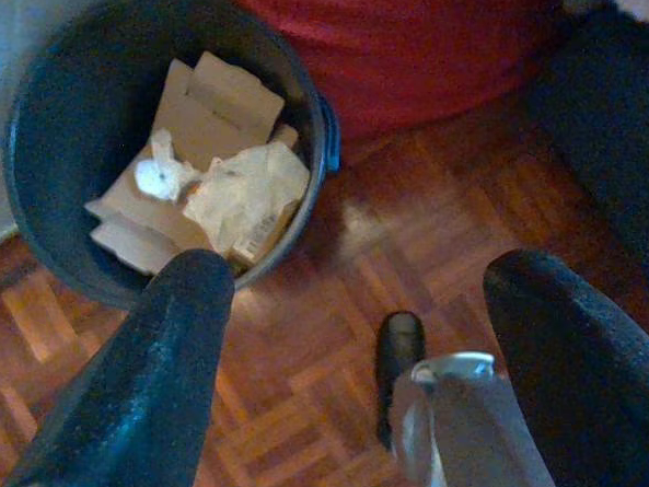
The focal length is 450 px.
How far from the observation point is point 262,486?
602 mm

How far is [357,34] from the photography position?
0.400m

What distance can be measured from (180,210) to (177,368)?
0.436 metres

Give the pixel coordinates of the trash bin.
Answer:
[41, 239]

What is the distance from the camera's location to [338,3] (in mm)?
361

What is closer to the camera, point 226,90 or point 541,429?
point 541,429

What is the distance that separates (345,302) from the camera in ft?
2.045

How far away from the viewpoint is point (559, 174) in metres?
0.622

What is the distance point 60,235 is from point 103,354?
0.401 m

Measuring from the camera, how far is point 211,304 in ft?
0.271

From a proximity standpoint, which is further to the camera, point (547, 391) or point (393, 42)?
point (393, 42)

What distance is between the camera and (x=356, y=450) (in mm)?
605

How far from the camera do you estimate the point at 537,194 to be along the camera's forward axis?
0.623 metres

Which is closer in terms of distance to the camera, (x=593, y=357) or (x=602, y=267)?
(x=593, y=357)

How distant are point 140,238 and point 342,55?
10.88 inches

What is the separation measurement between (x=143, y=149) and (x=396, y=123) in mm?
324

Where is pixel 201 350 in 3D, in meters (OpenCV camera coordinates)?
(-0.021, 0.018, 0.075)

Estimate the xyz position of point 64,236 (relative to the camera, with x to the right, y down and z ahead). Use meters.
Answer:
(-0.242, -0.006, 0.406)
